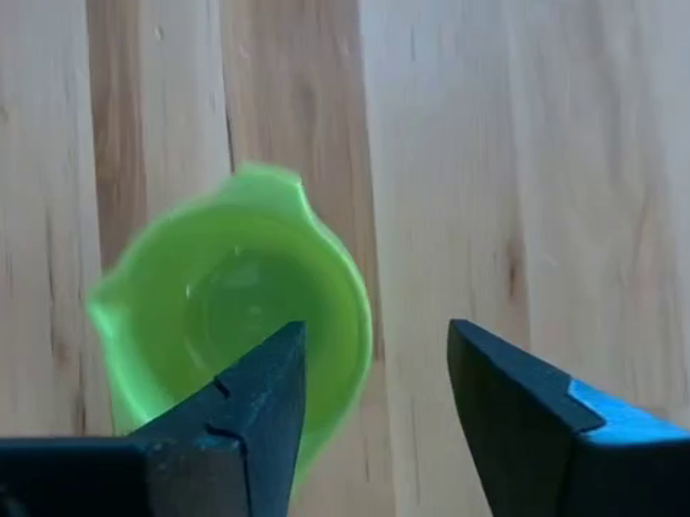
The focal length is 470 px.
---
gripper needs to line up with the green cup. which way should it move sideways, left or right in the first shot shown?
left

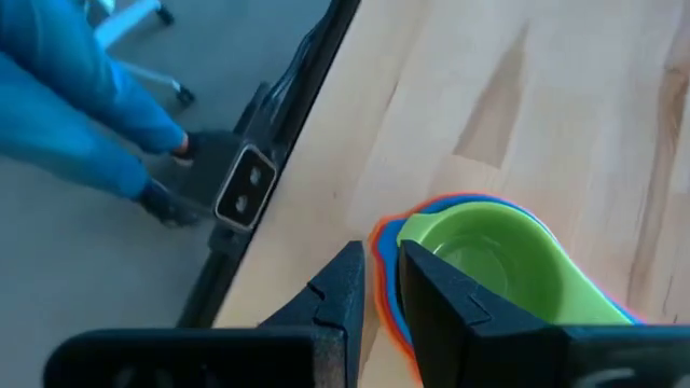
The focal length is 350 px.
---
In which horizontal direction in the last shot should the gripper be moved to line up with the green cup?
right

